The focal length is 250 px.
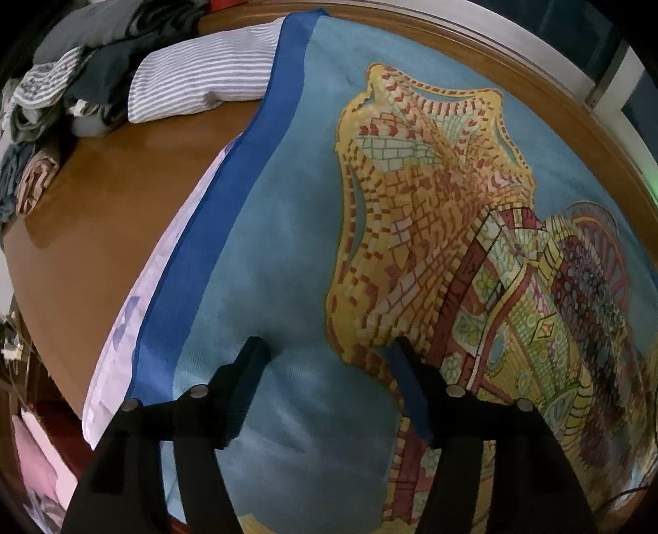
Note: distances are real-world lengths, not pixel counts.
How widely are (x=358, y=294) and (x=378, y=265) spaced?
18mm

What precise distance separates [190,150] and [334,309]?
171mm

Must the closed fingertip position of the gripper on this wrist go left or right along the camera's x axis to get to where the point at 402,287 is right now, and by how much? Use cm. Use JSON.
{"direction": "right", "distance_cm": 3.7}

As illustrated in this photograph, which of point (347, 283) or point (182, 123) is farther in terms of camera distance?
point (182, 123)

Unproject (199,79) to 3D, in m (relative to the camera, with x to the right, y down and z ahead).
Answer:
(-0.116, -0.177, 0.154)

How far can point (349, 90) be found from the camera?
148 millimetres

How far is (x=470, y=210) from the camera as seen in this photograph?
135mm

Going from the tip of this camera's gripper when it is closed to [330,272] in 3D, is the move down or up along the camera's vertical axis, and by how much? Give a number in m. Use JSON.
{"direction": "up", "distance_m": 0.036}

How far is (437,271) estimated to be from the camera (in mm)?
125

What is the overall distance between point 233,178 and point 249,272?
0.196 feet

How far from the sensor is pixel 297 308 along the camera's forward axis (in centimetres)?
11.7

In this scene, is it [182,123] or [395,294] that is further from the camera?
[182,123]

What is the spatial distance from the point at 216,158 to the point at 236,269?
0.097 m

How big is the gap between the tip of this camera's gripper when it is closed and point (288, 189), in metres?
0.085

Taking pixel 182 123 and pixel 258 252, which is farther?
pixel 182 123

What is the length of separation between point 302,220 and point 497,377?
0.137 metres

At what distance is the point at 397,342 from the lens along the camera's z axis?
0.101 meters

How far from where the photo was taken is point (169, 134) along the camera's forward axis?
174 mm

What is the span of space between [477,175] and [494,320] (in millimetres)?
99

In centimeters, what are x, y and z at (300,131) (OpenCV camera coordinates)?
(-1.8, -9.2, 14.1)

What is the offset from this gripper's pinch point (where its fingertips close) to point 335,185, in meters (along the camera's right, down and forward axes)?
(0.004, -0.084, 0.003)

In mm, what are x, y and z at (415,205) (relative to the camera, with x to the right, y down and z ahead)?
(49, -39, 132)

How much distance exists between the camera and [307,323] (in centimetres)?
11.6

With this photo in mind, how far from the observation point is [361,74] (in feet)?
0.498

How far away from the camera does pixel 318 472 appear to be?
0.092 metres
